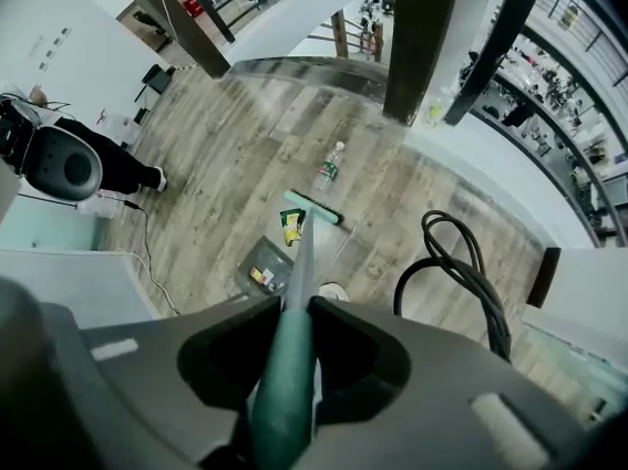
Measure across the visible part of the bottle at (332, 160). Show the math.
Physical size ≈ 24.9 cm
Endpoints: (318, 191), (342, 142)
Apparent size = √((342 - 318)² + (191 - 142)²) = 55 px
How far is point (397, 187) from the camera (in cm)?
66.0
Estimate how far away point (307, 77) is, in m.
0.865
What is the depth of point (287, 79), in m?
0.909
